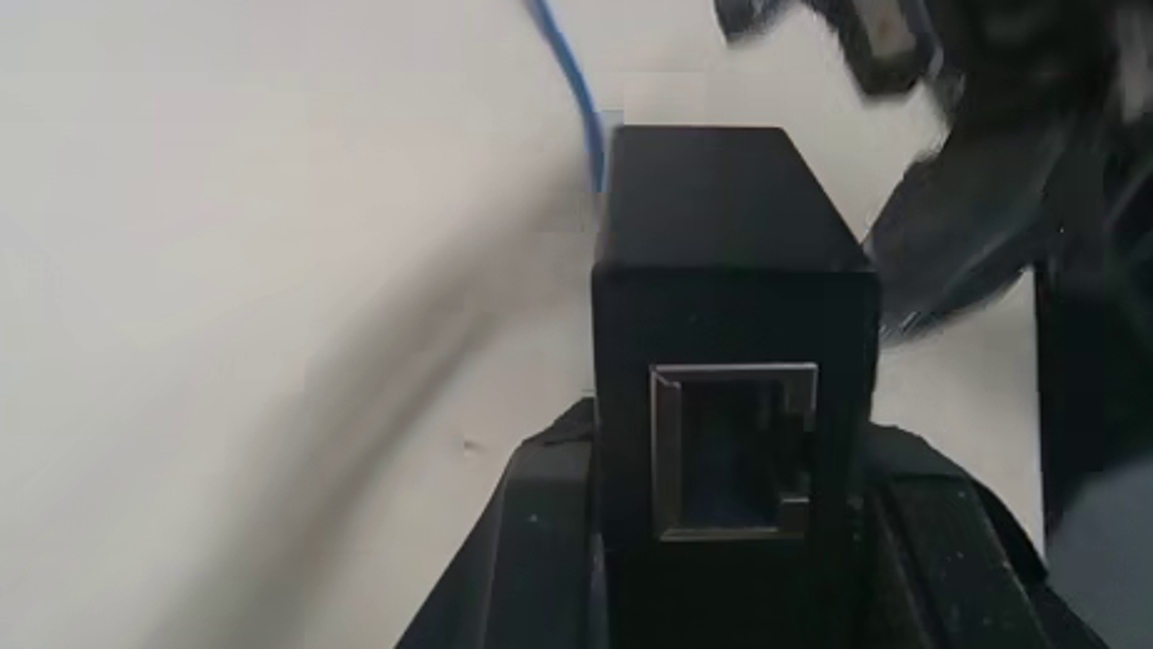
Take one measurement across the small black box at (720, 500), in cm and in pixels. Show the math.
True size ≈ 1.9 cm
Opposite edges: (600, 500), (859, 500)
Size in the image = 859 − 600 = 259 px
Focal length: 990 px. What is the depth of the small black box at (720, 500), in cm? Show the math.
Distance from the camera = focal length × true size / size in the image = 990 × 1.9 / 259 = 7.3 cm
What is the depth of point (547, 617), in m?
0.067
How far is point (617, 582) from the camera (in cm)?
7.6
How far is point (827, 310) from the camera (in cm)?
7.1
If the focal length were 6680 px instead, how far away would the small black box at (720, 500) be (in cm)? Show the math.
Distance from the camera = focal length × true size / size in the image = 6680 × 1.9 / 259 = 49.0 cm
